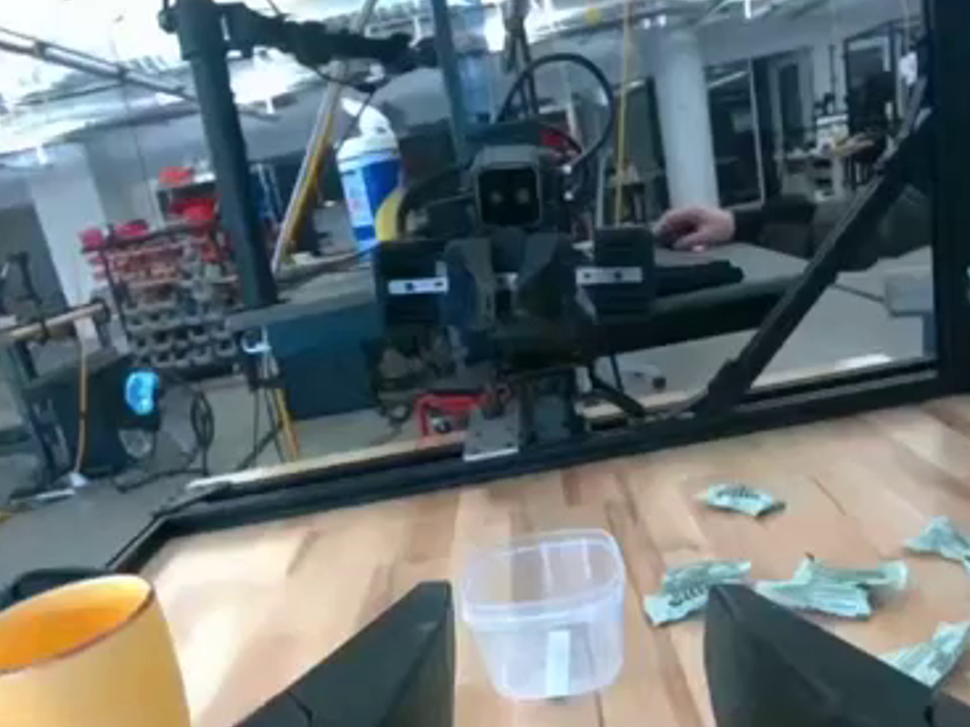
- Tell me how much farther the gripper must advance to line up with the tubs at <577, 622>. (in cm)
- 29.4 centimeters.
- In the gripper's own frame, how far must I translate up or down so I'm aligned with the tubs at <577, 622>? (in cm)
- Down 17.0 centimeters.
